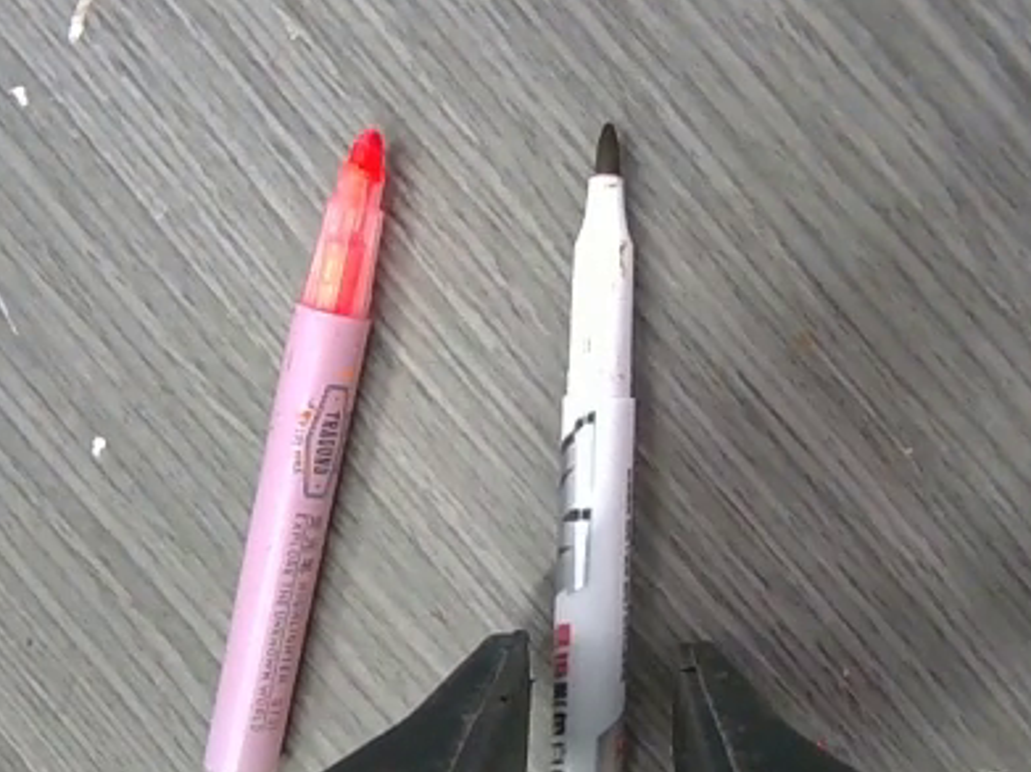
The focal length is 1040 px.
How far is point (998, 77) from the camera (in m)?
0.129
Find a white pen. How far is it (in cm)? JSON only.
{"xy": [591, 459], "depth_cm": 14.3}
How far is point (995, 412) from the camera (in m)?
0.136
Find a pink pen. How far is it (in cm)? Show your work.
Location: (301, 486)
Edges: (264, 461), (339, 476)
Span in the image = √((339 - 264)² + (476 - 461)²) = 76 px
True span ≈ 1.1 cm
Distance from the camera = focal length · true span / span in the image = 1040 · 1.1 / 76 = 15.1 cm
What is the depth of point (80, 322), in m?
0.166
